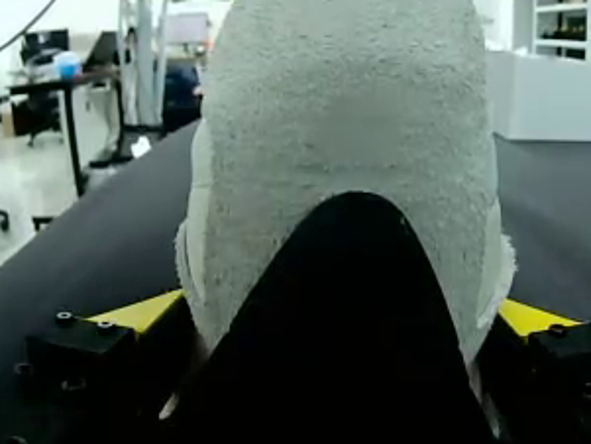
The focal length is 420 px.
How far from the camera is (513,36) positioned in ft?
13.138

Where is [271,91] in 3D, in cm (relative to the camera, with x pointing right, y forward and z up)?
(-0.5, 7.3, 2.3)

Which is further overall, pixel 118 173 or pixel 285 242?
pixel 118 173

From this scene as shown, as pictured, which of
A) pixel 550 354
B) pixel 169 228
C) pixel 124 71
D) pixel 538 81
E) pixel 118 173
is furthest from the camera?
pixel 124 71

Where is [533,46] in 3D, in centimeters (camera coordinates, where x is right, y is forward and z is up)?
(281.1, 402.4, 200.8)

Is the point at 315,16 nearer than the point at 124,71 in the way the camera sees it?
Yes

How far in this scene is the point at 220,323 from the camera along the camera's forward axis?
0.084 meters

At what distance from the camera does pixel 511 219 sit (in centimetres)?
23.3

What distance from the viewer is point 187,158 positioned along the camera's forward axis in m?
0.375

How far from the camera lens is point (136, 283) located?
0.178m

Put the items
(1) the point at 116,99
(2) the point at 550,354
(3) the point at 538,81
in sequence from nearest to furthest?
(2) the point at 550,354 → (3) the point at 538,81 → (1) the point at 116,99

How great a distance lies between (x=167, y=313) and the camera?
0.101 meters

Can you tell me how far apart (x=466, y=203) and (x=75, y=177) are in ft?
6.701

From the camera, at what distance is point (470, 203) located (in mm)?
76

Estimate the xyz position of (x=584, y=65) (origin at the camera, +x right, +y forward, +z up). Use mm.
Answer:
(339, 378, 172)

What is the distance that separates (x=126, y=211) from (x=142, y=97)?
2024mm

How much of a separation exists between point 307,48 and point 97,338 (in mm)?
71

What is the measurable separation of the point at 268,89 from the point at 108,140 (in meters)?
2.451

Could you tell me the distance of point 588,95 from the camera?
1.289ft

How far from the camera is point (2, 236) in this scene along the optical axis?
5.990 ft

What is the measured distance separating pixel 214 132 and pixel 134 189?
0.241 m

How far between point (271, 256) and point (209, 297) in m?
0.018

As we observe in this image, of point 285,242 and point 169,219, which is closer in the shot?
point 285,242
